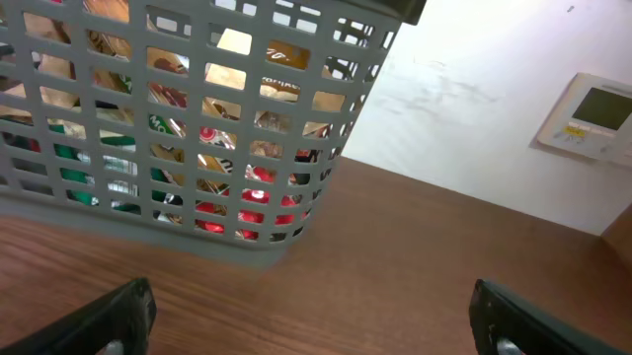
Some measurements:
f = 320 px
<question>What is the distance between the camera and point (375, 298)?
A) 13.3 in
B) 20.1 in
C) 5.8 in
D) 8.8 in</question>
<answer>A</answer>
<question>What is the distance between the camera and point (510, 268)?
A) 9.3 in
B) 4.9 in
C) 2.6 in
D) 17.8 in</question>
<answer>D</answer>
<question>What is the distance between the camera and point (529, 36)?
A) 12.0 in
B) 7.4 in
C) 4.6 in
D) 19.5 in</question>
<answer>D</answer>
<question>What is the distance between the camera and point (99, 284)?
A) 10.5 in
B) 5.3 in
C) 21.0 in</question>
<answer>A</answer>
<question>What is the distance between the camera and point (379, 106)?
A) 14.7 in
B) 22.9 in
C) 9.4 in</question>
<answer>B</answer>
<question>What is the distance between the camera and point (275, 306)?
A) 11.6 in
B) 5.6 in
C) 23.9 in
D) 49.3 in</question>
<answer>A</answer>
